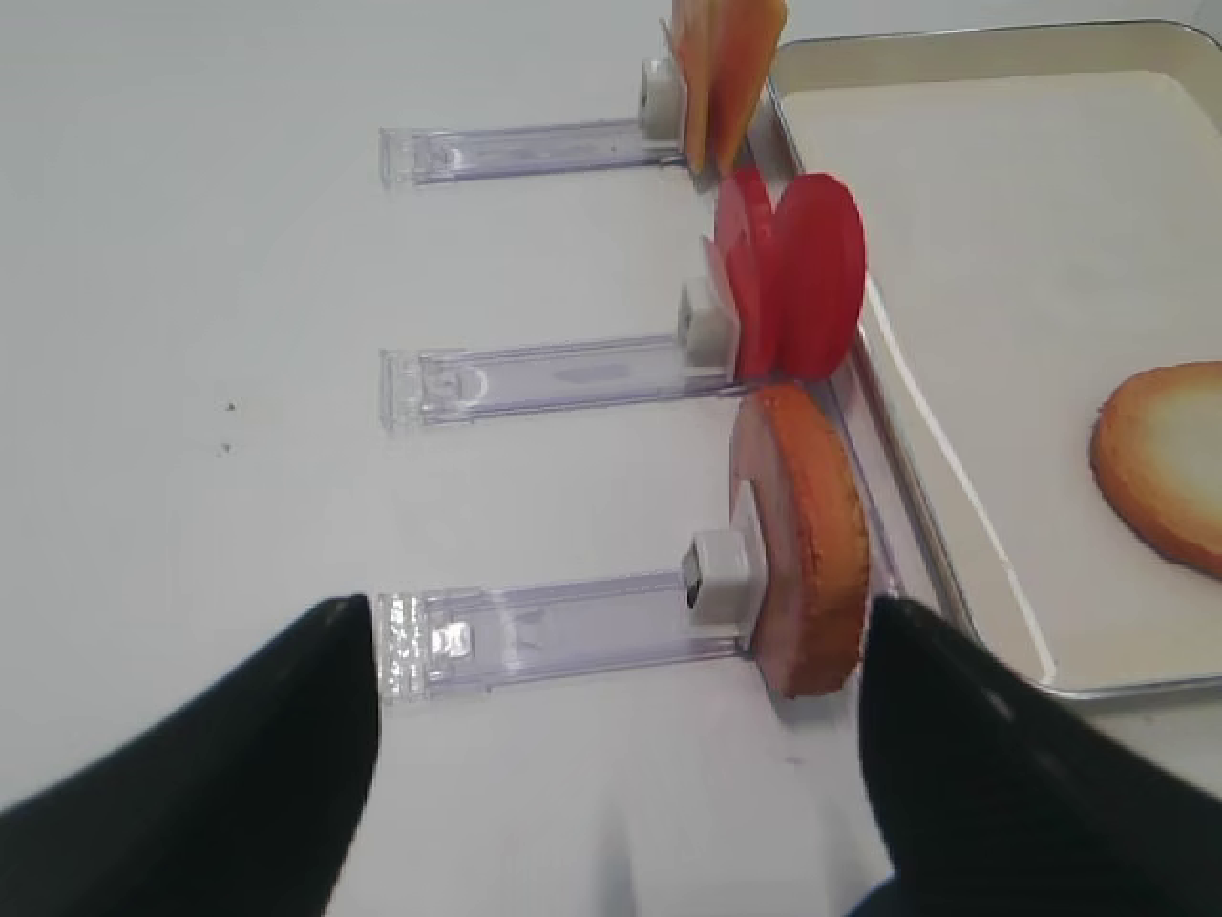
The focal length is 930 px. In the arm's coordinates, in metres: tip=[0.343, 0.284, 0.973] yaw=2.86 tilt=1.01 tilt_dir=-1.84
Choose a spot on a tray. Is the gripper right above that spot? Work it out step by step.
Tray: at (1033, 170)
Going straight down, the gripper lands at: (632, 907)
Gap right in the picture ≈ 0.210 m
Gap up in the picture ≈ 0.330 m
Picture right, in the arm's axes = (cos(yaw), sin(yaw)) = (cos(2.86), sin(2.86)) = (-0.961, 0.278)
Picture up, in the arm's axes = (-sin(yaw), cos(yaw)) = (-0.278, -0.961)
Move = gap right × picture right + gap up × picture up = 0.210 × (-0.961, 0.278) + 0.330 × (-0.278, -0.961) = (-0.294, -0.259) m
New position = tip + move = (0.343, 0.284) + (-0.294, -0.259) = (0.049, 0.025) m
Distance to move = √((-0.294)² + (-0.259)²) = 0.392 m
Lined up (within 0.02 m)? 0.392 ≥ 0.02, so no
